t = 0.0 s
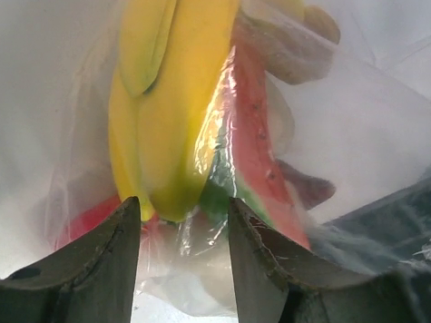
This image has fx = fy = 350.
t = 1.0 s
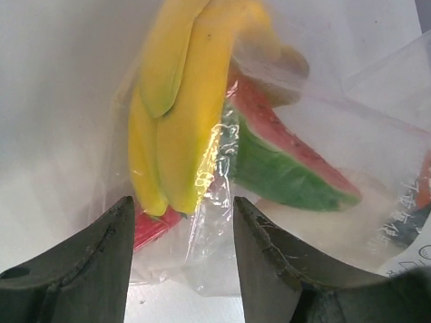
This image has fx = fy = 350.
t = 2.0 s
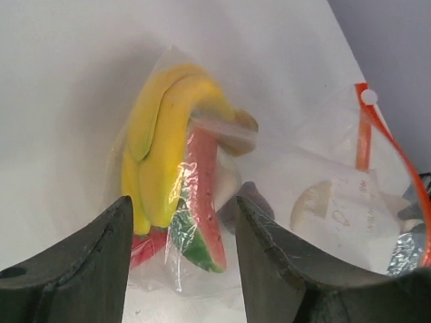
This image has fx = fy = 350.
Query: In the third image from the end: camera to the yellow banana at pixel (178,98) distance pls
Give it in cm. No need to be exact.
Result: 13
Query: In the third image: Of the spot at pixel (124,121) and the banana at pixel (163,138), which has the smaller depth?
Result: banana at pixel (163,138)
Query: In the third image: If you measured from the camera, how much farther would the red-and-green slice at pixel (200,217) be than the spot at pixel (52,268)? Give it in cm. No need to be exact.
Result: 20
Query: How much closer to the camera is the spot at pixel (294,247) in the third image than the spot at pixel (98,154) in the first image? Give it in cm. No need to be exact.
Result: 9
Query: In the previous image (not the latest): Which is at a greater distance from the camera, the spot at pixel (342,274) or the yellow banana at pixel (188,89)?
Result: yellow banana at pixel (188,89)
